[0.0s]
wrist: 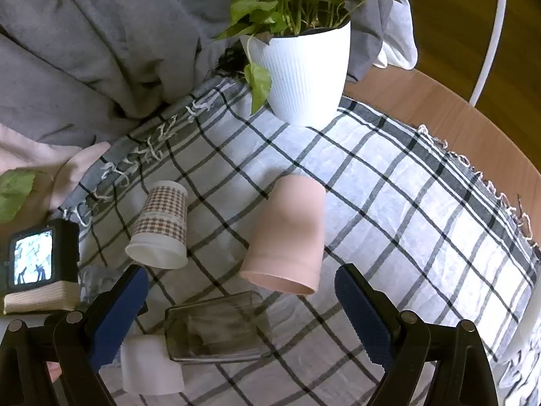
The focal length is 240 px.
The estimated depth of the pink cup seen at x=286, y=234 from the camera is 20.2 cm.
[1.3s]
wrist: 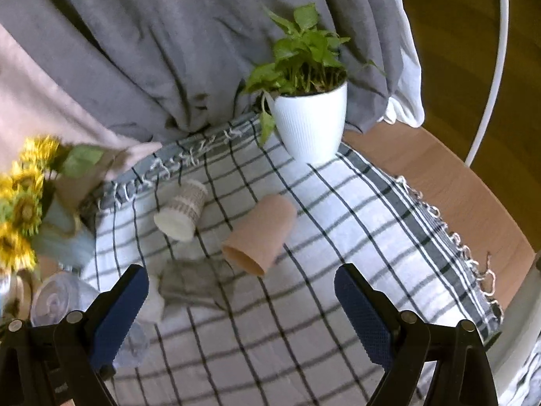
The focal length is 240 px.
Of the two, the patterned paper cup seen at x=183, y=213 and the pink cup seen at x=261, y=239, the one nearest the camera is the pink cup.
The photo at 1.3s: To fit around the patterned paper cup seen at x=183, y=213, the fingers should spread 5.9 cm.
